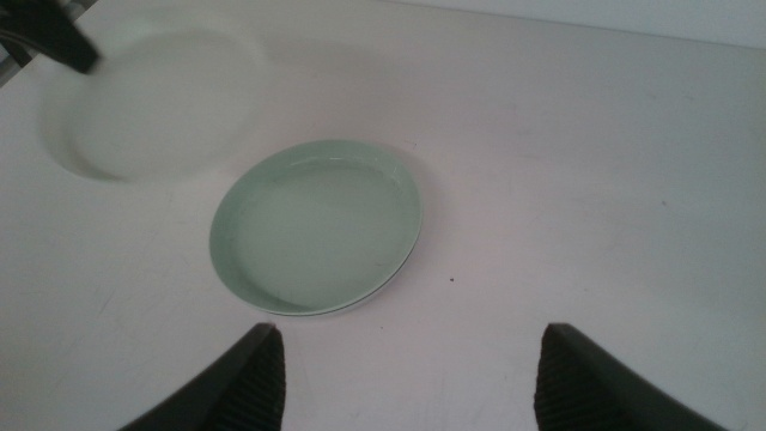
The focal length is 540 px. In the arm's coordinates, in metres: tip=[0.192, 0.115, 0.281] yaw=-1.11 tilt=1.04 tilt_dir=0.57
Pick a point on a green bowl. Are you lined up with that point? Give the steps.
Green bowl: at (318, 228)
Spot straight below the gripper: below the image
Gap right in the image ~ -0.115 m
Gap up in the image ~ 0.243 m
Image right, in the arm's axes = (cos(yaw), sin(yaw)) = (cos(-1.11), sin(-1.11)) = (0.445, -0.896)
Image up, in the arm's axes = (-sin(yaw), cos(yaw)) = (0.896, 0.445)
Move = gap right * image right + gap up * image up = -0.115 * (0.445, -0.896) + 0.243 * (0.896, 0.445) = (0.167, 0.211) m
Target = tip + move = (0.192, 0.115) + (0.167, 0.211) = (0.359, 0.326) m
Distance to move = sqrt(0.167**2 + 0.211**2) = 0.269 m
Lined up (within 0.02 m)? 0.269 >= 0.02, so no
